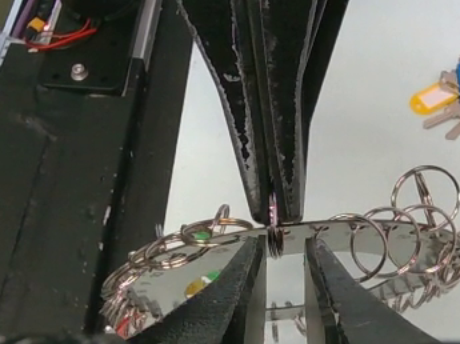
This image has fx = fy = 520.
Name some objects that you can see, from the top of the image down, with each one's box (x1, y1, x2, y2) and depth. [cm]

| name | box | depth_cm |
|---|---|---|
| silver key | [440, 71, 460, 93] | 46.6 |
| yellow key tag | [409, 83, 459, 116] | 45.8 |

